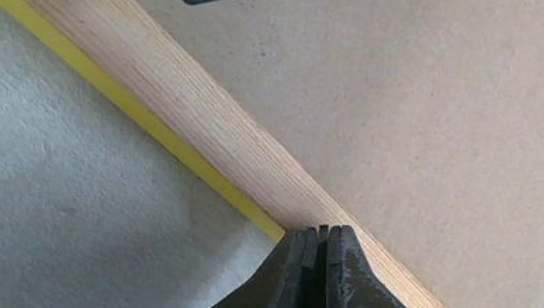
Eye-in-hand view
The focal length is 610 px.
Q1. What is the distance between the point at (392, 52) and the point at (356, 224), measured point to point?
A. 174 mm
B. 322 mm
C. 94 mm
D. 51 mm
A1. D

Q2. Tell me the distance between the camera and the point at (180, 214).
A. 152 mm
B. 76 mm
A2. A

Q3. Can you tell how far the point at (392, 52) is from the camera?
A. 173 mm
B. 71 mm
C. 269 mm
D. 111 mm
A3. A

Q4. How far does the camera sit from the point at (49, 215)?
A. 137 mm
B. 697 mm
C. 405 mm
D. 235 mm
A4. A

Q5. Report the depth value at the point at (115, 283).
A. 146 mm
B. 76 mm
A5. A

